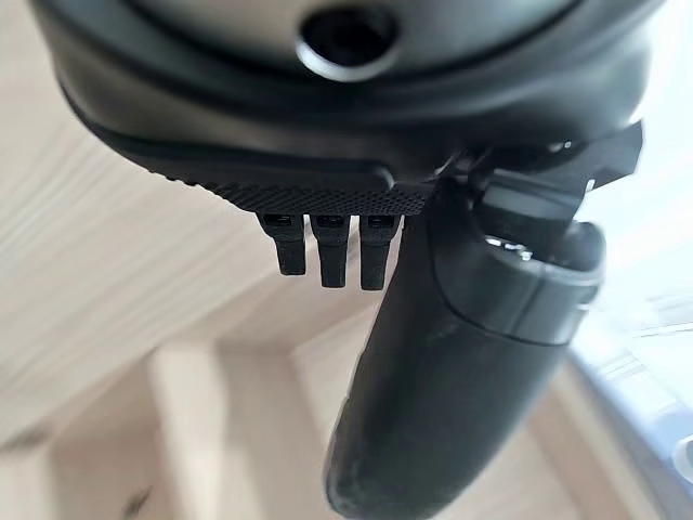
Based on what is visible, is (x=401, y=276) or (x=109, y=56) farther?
(x=401, y=276)

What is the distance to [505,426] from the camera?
0.256 ft

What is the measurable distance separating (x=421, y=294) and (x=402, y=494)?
6.3 centimetres

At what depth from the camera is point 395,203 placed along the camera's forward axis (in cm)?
9.0

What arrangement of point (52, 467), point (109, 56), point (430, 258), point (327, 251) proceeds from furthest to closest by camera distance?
1. point (52, 467)
2. point (327, 251)
3. point (430, 258)
4. point (109, 56)

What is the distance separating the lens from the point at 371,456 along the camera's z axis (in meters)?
0.091

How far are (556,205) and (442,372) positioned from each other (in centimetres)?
4.2

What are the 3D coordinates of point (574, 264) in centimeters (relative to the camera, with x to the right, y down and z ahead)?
(4.0, -0.1, 6.2)

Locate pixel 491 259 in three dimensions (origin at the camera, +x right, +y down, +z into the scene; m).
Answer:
(0.024, -0.002, 0.062)

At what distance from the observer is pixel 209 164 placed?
0.191 feet

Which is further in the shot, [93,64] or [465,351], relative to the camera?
[465,351]

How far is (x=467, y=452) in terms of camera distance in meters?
0.083

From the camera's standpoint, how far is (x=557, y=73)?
44 millimetres

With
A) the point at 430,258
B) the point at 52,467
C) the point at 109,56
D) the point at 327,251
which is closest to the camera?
the point at 109,56

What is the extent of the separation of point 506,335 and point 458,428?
0.096 ft

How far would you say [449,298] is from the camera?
2.68 inches

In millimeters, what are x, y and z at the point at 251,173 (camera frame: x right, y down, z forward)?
(-20, -18, 60)

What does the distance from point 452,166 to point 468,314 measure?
0.029m

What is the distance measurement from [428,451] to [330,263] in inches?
3.80

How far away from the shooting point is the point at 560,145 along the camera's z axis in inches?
2.24

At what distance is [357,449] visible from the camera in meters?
0.095

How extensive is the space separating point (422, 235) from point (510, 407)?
0.145ft

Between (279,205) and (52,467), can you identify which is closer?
(279,205)
